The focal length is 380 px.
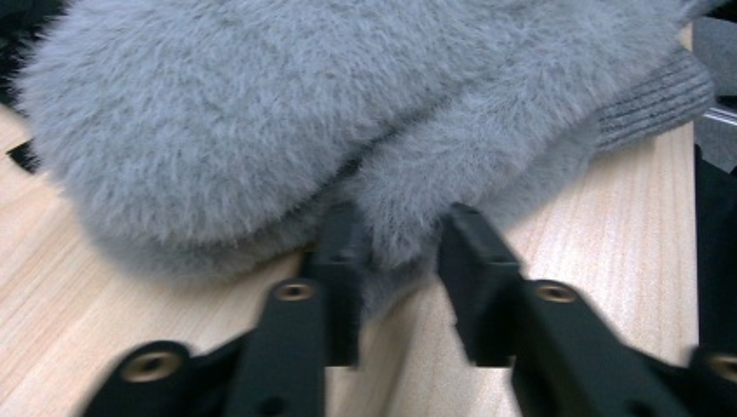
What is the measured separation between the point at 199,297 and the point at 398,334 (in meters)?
0.068

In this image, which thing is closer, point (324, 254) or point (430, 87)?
point (324, 254)

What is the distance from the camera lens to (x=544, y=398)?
0.207 feet

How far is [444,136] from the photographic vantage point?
10.1 centimetres

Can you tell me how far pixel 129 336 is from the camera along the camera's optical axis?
0.120 meters

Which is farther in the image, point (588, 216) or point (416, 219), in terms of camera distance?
point (588, 216)

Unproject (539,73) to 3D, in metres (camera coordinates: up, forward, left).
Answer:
(0.042, 0.117, -0.053)

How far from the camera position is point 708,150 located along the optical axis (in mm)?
1226

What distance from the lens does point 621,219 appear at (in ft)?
0.485

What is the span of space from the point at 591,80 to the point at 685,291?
0.271 ft

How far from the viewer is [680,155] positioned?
16.5 cm

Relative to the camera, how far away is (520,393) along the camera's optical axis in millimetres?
71

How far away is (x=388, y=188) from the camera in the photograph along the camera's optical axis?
0.325 feet

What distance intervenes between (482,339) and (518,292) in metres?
0.013

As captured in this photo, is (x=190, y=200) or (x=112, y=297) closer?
(x=190, y=200)

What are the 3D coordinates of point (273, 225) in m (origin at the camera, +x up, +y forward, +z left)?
(-0.004, 0.101, 0.025)

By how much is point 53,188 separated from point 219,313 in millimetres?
89

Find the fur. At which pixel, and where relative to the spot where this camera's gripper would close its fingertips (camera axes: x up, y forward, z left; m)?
[305,112], offset (0.034, -0.010, 0.027)
